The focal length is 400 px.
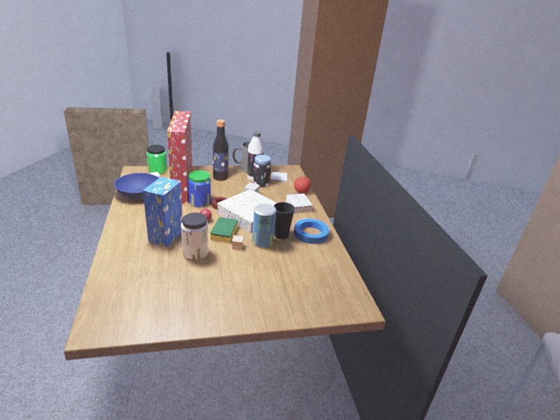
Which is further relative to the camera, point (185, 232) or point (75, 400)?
point (75, 400)

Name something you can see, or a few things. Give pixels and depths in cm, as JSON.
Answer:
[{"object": "cup", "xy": [283, 219], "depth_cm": 121.0}, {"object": "box", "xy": [163, 211], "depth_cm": 111.4}, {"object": "bowl", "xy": [134, 185], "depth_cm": 145.0}, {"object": "can", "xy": [264, 225], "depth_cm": 116.3}]

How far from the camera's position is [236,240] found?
3.873 feet

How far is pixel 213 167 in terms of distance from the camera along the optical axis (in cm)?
154.7

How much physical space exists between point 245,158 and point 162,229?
0.571 metres

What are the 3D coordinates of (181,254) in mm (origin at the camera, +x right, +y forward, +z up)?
(-282, 1151, -128)

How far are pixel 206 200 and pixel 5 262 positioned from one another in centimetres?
173.6

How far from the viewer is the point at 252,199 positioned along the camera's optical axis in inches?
54.00

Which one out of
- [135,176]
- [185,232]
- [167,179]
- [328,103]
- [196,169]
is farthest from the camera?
[328,103]

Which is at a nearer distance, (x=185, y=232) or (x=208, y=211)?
(x=185, y=232)

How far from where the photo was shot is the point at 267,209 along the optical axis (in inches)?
45.90

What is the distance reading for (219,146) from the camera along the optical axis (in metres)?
1.493

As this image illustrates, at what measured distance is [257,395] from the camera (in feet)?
5.778

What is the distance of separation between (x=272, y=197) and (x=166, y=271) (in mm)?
531

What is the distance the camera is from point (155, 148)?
1540mm

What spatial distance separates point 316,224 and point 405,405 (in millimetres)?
668

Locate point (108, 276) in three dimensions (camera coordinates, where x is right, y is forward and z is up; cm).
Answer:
(-44.9, 104.8, -17.3)

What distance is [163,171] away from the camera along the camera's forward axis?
156.8cm
